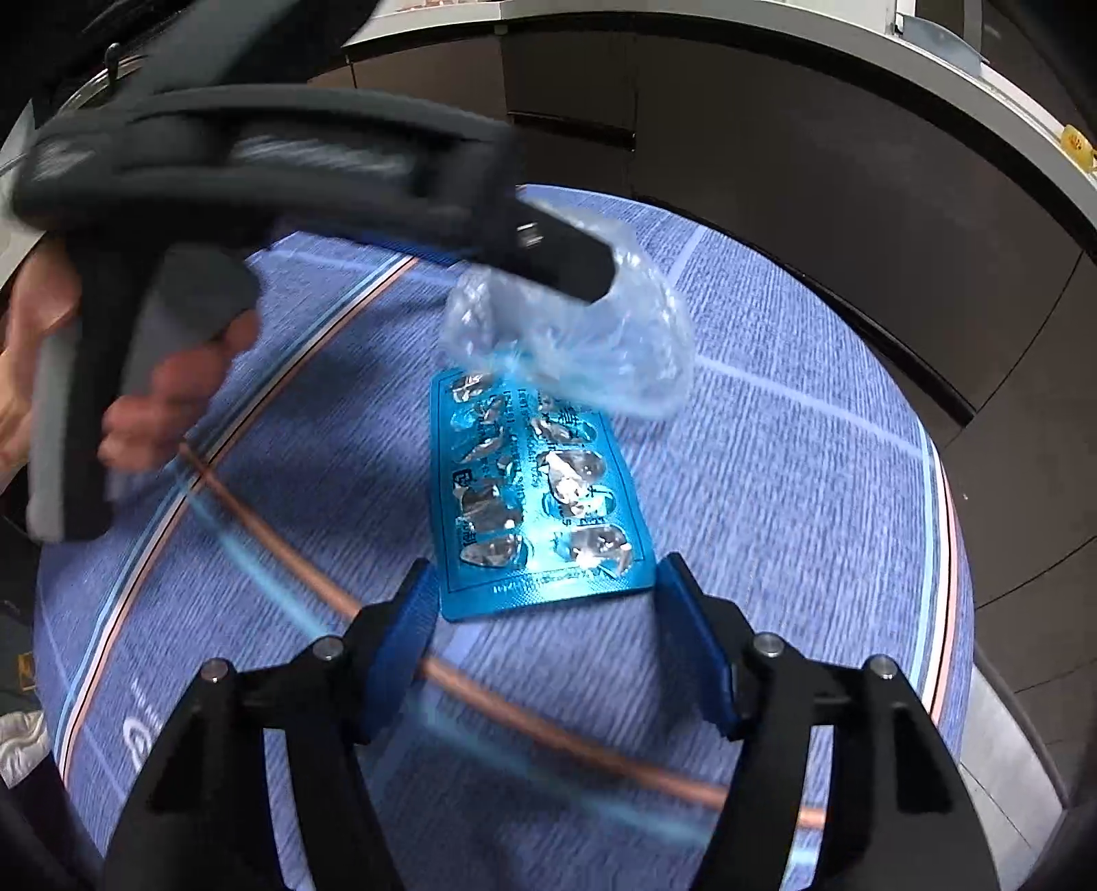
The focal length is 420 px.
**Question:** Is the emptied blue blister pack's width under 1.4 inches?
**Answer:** no

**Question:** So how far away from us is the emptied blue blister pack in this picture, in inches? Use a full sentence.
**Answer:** The emptied blue blister pack appears at a camera distance of 4.8 inches.

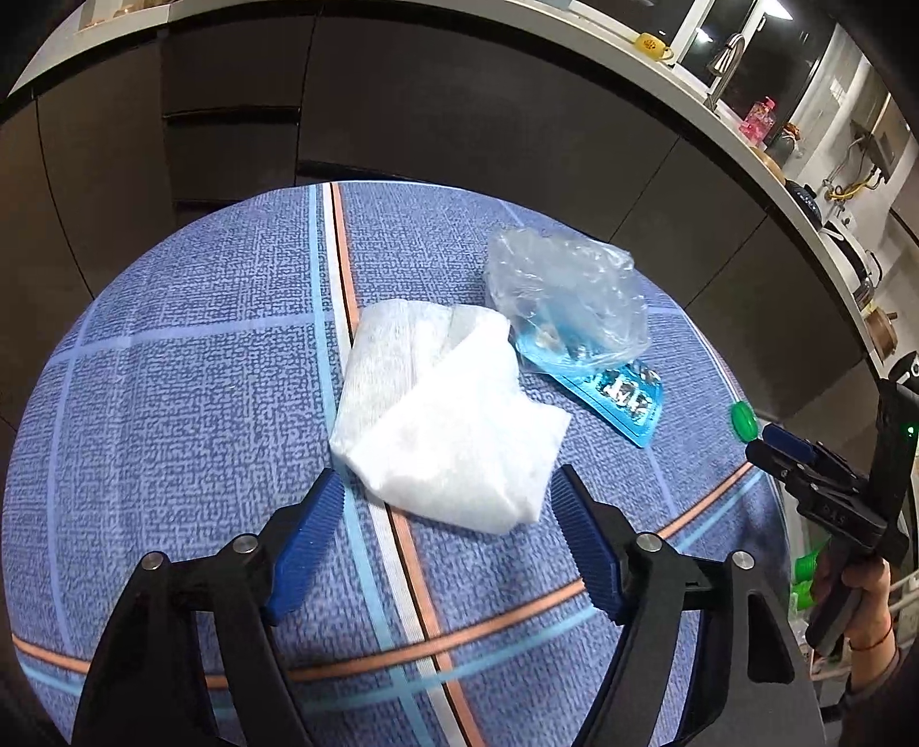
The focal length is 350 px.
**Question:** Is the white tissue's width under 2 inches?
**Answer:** no

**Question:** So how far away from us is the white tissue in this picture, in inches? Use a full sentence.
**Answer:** The white tissue appears at a camera distance of 5.6 inches.

